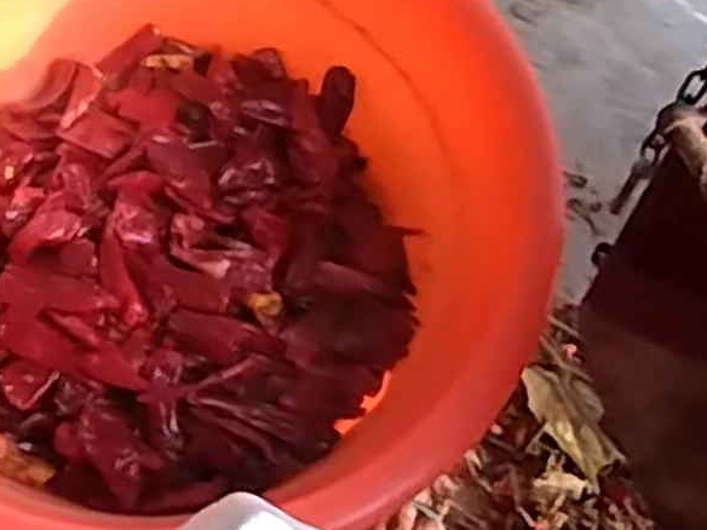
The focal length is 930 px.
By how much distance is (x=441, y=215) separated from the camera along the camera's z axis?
803 mm

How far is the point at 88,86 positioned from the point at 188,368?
1.012 ft

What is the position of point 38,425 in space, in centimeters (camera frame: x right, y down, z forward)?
(-25.8, 13.3, 73.4)

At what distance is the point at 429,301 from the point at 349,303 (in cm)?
7.0

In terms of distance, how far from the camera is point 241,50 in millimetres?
903

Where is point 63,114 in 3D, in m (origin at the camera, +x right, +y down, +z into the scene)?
(-0.270, -0.141, 0.827)

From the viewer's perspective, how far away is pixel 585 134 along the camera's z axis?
1.020 meters

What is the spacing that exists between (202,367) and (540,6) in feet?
1.973

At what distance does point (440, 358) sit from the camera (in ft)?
2.305

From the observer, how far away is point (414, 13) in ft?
2.574

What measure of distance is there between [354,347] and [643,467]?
0.328 meters

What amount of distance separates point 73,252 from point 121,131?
0.147m

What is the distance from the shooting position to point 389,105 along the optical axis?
852 mm

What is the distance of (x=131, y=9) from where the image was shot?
880 millimetres

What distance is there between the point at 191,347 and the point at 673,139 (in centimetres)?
37.9

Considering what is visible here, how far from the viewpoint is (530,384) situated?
86.1cm

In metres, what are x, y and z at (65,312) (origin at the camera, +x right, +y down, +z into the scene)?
(-0.232, 0.040, 0.725)

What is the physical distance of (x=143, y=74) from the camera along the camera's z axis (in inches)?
34.17
